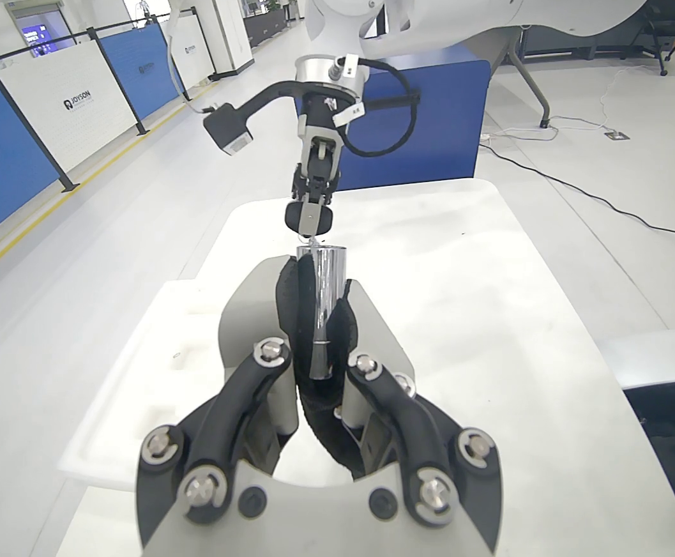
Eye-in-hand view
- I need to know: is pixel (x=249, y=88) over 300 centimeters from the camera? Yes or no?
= yes
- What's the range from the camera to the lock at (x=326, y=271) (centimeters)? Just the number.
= 12.3
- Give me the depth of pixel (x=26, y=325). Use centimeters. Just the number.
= 142.2
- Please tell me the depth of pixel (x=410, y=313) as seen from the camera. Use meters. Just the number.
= 0.441
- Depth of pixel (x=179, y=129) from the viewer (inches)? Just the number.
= 140.1
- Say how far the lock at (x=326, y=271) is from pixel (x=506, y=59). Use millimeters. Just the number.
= 4809
